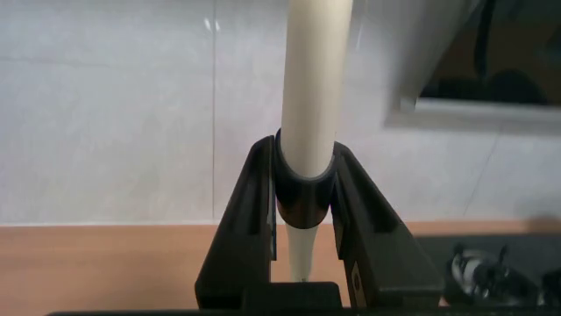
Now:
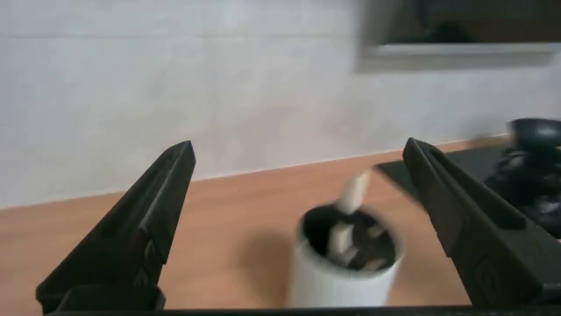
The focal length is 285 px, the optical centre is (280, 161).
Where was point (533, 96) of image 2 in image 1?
out of view
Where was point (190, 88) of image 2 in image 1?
[187, 125]
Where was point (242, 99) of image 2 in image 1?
[244, 143]
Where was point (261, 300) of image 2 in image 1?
out of view
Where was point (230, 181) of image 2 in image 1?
hidden
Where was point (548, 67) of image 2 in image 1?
out of view
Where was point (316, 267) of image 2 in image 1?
out of view
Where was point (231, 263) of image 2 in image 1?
out of view
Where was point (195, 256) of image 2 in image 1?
out of view
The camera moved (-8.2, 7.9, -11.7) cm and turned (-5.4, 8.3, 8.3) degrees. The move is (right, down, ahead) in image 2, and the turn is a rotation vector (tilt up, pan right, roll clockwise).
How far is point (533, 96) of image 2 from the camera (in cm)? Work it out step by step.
Same point in image 1: out of view, so can't triangulate
Estimated depth ~ 109.1 cm
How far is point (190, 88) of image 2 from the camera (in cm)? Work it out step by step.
Same point in image 1: (187, 125)
Lens distortion: small
Corrected for the turn = (187, 125) rotated by (5.4, -8.3, -8.3) degrees = (130, 112)
Parallax in x = 130 - 190 = -60 px
Pixels from centre = 130 - 280 = -150 px
Depth = (focal length * move right - pixels from centre * move ahead) / parallax = (285 * (-8.2) - (-150) * (-11.7)) / (-60) = (-2337 - 1755) / (-60) = -4092 / (-60) = 68.2 cm
